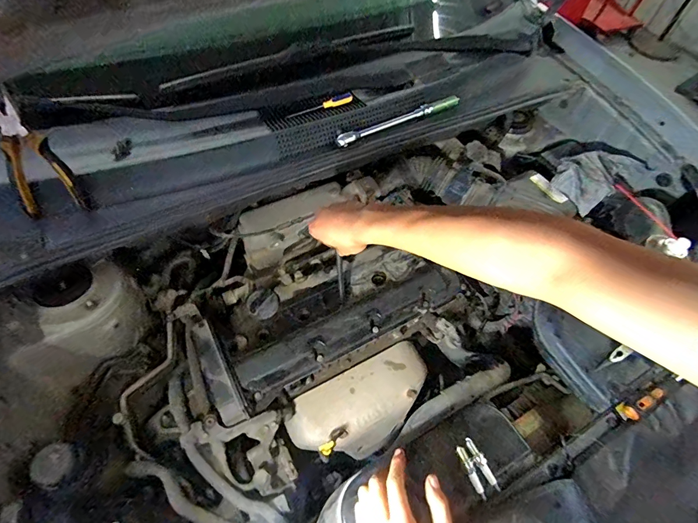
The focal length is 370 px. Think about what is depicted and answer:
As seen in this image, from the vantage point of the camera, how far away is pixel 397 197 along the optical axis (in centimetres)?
90.9

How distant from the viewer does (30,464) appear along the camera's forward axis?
21.44 inches

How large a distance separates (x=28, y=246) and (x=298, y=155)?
460 millimetres

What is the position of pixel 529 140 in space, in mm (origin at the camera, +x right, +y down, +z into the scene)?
(493, -331, 1015)

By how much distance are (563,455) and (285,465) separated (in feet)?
1.55

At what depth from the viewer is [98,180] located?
24.02 inches

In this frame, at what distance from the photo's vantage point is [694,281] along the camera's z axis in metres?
0.27

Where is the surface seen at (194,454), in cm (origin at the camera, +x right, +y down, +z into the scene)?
(-27.6, 34.5, 66.4)

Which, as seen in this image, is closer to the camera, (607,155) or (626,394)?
(626,394)

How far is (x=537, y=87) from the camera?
963 millimetres

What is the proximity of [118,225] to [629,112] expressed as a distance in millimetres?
1153

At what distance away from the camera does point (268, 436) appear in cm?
67.4

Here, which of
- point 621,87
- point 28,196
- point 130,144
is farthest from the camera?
point 621,87

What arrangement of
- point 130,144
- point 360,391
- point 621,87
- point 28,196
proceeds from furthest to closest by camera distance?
point 621,87, point 360,391, point 130,144, point 28,196

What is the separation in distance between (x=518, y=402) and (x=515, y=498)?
0.19 metres

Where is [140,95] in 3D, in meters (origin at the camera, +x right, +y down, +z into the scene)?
(-0.366, -0.292, 0.653)

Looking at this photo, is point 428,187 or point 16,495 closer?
point 16,495

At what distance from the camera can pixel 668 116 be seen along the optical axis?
2.824ft

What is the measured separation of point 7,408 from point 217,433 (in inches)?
12.19

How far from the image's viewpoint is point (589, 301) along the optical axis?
0.32 metres

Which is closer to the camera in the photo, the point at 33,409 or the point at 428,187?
the point at 33,409

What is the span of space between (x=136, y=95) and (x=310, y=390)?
0.64 metres

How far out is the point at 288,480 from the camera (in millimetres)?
689
